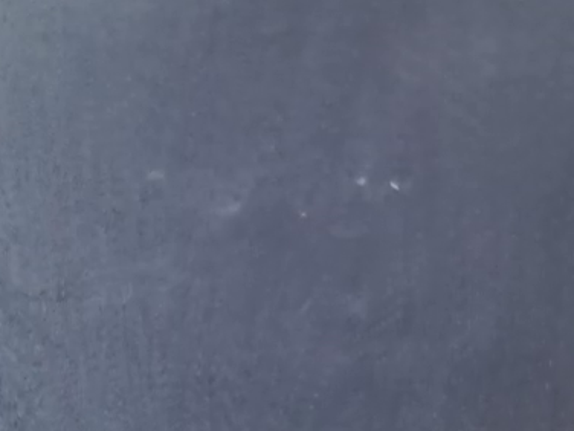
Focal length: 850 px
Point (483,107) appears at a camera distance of 45 centimetres.
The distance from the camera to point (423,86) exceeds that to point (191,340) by 8 centimetres.
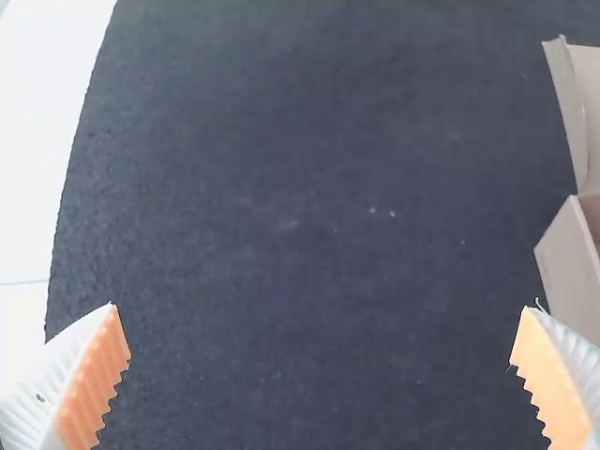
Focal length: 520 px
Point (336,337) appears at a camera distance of 38 centimetres.
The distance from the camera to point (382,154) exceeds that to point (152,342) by 9 centimetres.
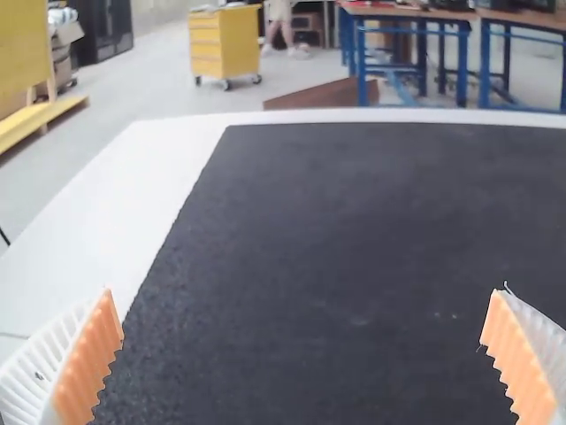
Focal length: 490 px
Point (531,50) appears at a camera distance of 612 centimetres.
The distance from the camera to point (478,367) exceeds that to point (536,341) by 25 centimetres.
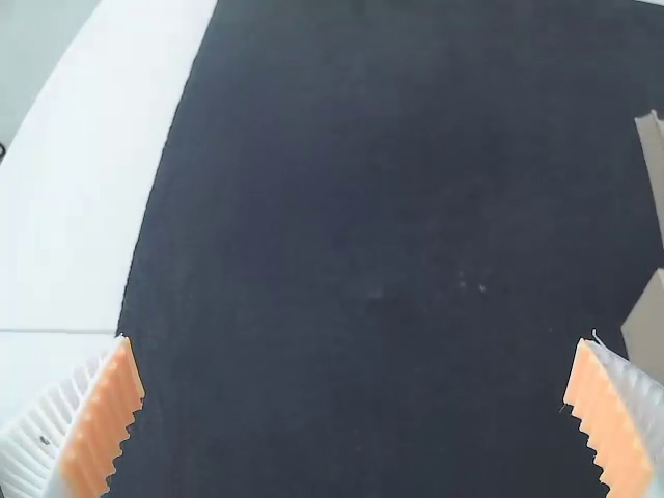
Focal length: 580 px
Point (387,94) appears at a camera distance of 62 centimetres.
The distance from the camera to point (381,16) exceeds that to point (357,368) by 33 centimetres.
